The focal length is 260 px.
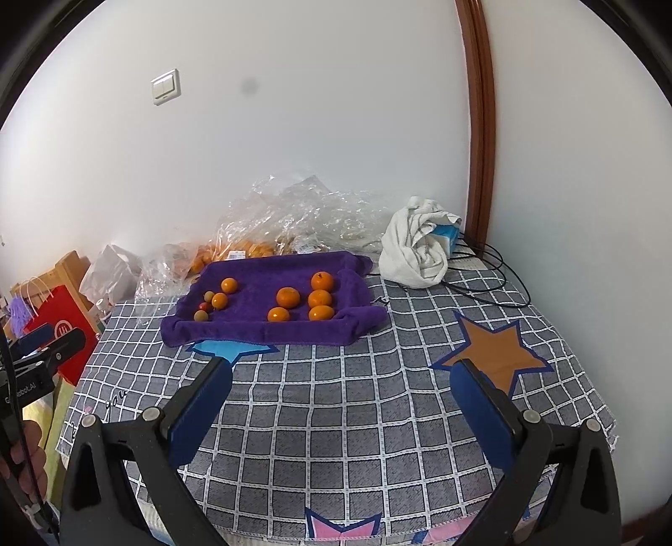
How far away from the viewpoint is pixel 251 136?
0.54 metres

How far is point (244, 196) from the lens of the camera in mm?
586

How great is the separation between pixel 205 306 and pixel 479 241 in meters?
0.72

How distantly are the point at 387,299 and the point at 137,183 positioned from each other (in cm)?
78.3

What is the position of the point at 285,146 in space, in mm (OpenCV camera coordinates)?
(-136, -344, 560)

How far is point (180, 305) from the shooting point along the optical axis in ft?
1.44

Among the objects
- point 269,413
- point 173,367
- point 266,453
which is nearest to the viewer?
point 266,453

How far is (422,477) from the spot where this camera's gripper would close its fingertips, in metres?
0.21

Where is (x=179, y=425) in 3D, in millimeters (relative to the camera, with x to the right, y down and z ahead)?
(-52, 45, 62)

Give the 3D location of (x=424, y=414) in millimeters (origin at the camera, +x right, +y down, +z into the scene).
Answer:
(100, 154, 273)

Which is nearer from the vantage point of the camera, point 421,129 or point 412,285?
point 412,285

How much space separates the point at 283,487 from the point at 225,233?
1.921 feet

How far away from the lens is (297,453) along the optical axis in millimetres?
252

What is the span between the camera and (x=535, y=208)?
416mm

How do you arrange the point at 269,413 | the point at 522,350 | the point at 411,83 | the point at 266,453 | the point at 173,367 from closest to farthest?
the point at 266,453 < the point at 269,413 < the point at 522,350 < the point at 173,367 < the point at 411,83

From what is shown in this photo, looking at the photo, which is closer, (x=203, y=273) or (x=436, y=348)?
(x=436, y=348)

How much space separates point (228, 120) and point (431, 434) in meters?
0.75

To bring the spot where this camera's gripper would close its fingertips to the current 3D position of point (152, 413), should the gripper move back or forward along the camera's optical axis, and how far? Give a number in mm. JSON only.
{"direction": "back", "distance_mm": 68}

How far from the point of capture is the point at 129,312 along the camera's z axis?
0.48 meters

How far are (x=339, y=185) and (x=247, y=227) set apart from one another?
10.11 inches

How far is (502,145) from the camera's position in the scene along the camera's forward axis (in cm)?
47.7

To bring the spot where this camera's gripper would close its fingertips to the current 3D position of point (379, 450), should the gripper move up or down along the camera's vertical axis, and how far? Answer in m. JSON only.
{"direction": "down", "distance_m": 0.149}

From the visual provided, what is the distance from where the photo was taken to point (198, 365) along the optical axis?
1.202 feet

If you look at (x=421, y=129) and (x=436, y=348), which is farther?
(x=421, y=129)

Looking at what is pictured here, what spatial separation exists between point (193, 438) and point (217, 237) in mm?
633

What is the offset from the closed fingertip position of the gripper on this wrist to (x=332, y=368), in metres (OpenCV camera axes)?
(-0.014, 0.080, 0.225)

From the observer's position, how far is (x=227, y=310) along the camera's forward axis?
47.1cm
